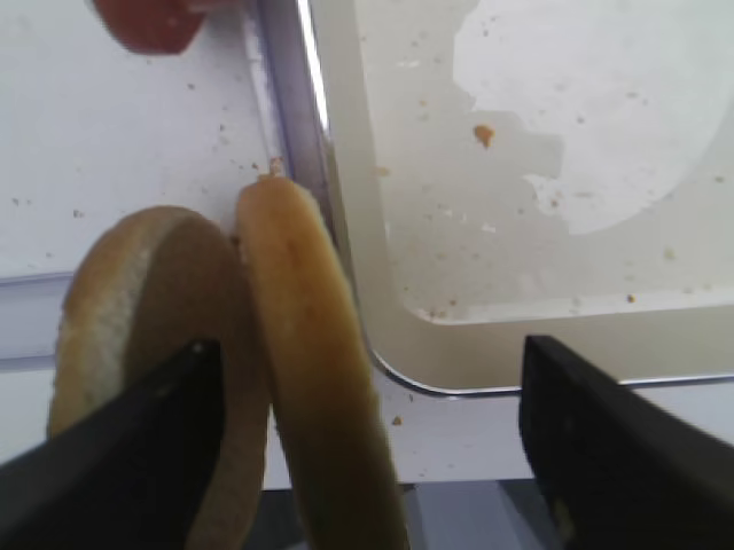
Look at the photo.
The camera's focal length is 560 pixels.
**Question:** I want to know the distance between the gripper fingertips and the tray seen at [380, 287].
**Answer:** The fingertips are 0.058 meters from the tray seen at [380, 287].

